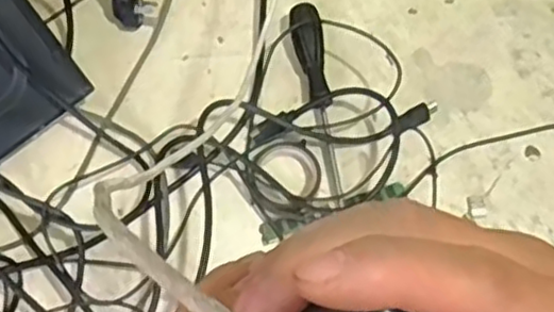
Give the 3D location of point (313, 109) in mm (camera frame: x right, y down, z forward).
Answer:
(33, -43, 653)

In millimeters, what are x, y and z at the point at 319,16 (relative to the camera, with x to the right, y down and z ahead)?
(40, -132, 677)

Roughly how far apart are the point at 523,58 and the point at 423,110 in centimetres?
12.3

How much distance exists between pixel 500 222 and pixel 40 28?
42.3cm

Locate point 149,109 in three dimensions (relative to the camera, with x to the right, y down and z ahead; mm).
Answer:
(-118, -43, 660)

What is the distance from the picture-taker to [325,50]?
0.685m

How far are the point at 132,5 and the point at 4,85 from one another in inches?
5.68

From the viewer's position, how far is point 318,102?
647 millimetres

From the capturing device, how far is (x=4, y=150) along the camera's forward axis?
2.023 ft

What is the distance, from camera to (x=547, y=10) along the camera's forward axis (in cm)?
69.9

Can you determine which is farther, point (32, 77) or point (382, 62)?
point (382, 62)

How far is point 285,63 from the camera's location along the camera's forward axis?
67.8cm

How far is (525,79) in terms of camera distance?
0.675 metres

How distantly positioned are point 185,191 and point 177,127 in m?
0.058

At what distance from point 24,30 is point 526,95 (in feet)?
1.478

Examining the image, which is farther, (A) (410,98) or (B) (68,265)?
(A) (410,98)

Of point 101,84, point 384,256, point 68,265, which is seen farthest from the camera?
point 101,84

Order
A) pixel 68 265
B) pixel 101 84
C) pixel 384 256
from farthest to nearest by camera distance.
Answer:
1. pixel 101 84
2. pixel 68 265
3. pixel 384 256

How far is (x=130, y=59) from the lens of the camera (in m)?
0.679

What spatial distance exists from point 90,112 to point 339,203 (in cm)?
24.1

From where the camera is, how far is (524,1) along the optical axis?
0.701 meters

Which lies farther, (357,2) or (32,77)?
(357,2)

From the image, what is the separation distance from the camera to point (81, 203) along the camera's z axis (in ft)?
2.063
